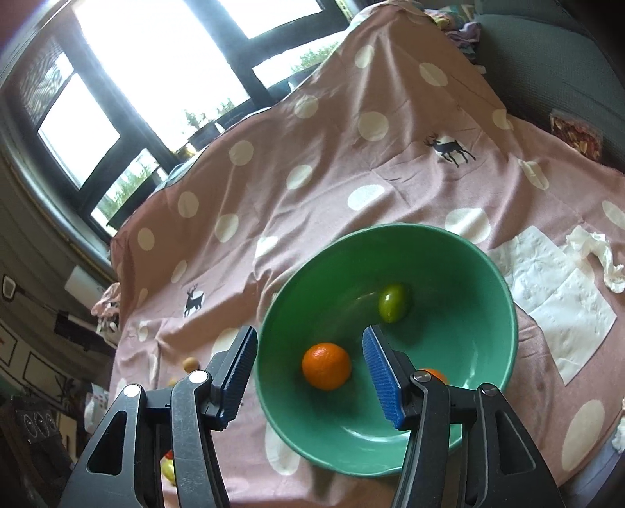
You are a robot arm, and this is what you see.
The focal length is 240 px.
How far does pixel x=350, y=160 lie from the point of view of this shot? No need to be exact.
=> 45 centimeters.
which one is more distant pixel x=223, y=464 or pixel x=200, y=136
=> Pixel x=200, y=136.
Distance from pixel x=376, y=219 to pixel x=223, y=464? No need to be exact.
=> 38 centimeters.
